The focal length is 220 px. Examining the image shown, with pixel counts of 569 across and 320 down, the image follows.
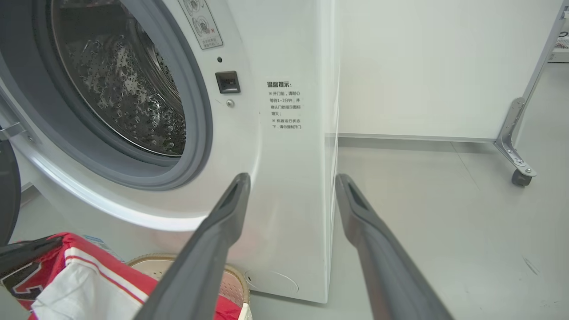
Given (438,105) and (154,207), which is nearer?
(154,207)

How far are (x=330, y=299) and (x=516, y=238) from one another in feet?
1.56

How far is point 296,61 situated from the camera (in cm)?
16.3

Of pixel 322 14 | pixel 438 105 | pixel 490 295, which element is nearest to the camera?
pixel 322 14

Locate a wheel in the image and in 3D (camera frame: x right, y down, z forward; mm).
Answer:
(521, 178), at (711, 55, 612)

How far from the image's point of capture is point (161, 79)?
592 millimetres

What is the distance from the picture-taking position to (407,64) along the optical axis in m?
0.65

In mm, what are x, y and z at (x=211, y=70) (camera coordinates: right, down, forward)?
(-65, -82, 201)

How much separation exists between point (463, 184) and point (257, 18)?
30.78 inches

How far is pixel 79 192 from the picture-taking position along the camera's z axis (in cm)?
36.8

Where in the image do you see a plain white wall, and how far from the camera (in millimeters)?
(435,67), 638 millimeters

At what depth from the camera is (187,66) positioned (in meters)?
0.20

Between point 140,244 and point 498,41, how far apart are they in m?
1.01

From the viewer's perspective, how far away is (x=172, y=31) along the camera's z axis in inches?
7.31

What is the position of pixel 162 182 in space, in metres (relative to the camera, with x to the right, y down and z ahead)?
(-0.172, 0.034, 0.314)

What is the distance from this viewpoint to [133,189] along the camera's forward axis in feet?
1.14

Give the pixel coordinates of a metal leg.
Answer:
(515,128)

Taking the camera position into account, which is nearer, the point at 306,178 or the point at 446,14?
the point at 306,178

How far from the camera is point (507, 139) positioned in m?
0.70

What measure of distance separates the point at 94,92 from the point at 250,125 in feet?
1.40
